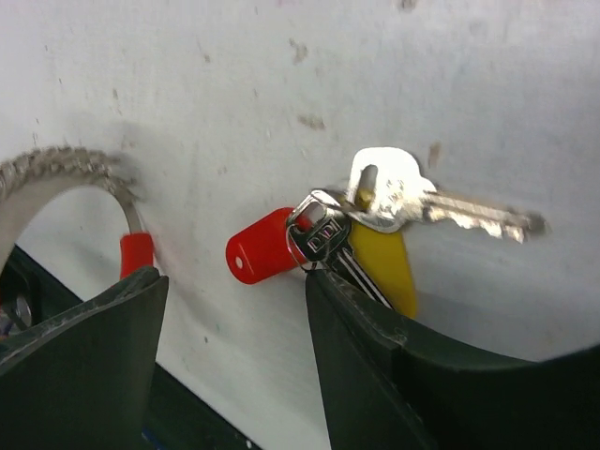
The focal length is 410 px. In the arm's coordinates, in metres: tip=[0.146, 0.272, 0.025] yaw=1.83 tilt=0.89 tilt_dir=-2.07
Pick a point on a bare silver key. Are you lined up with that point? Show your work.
Bare silver key: pixel (449, 209)
Where the gripper would land if it went straight down: (258, 263)
Gap right in the image ~ 0.063 m
Gap up in the image ~ 0.032 m
Image right, in the arm's axes = (cos(yaw), sin(yaw)) = (cos(1.83), sin(1.83)) = (-0.256, 0.967)
Image up, in the arm's axes = (-sin(yaw), cos(yaw)) = (-0.967, -0.256)
Move = gap right * image right + gap up * image up = 0.063 * (-0.256, 0.967) + 0.032 * (-0.967, -0.256) = (-0.047, 0.053) m
Goal = tip + move = (0.146, 0.272) + (-0.047, 0.053) = (0.099, 0.325) m
Distance to move = sqrt((-0.047)**2 + 0.053**2) = 0.071 m
Lined up (within 0.02 m)? 0.071 >= 0.02, so no
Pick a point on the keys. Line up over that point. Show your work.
Keys: pixel (374, 220)
Where the gripper would land if it went straight down: (258, 263)
Gap right in the image ~ 0.042 m
Gap up in the image ~ 0.024 m
Image right, in the arm's axes = (cos(yaw), sin(yaw)) = (cos(1.83), sin(1.83)) = (-0.256, 0.967)
Image up, in the arm's axes = (-sin(yaw), cos(yaw)) = (-0.967, -0.256)
Move = gap right * image right + gap up * image up = 0.042 * (-0.256, 0.967) + 0.024 * (-0.967, -0.256) = (-0.034, 0.034) m
Goal = tip + move = (0.146, 0.272) + (-0.034, 0.034) = (0.112, 0.306) m
Distance to move = sqrt((-0.034)**2 + 0.034**2) = 0.048 m
Already lined up (within 0.02 m)? 0.048 >= 0.02, so no
